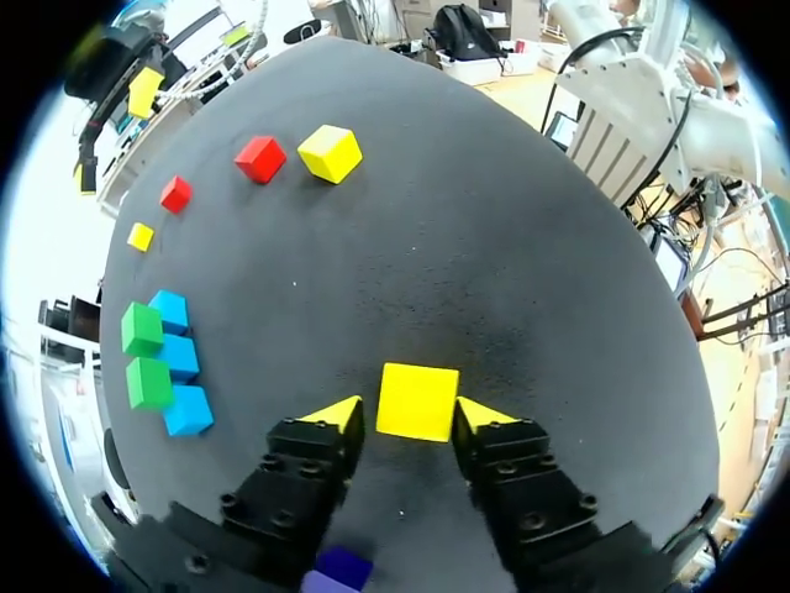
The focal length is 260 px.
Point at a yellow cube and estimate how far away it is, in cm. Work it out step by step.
Position in the image: (419, 400)
Opposite edges: (379, 397), (453, 407)
Size in the image = √((453 − 379)² + (407 − 397)²) = 75 px
Real size ≈ 2.8 cm
Distance = focal length × real size ÷ size in the image = 260 × 2.8 ÷ 75 = 9.7 cm
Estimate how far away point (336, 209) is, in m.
0.165
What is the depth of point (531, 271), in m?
0.136
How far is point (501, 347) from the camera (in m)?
0.128
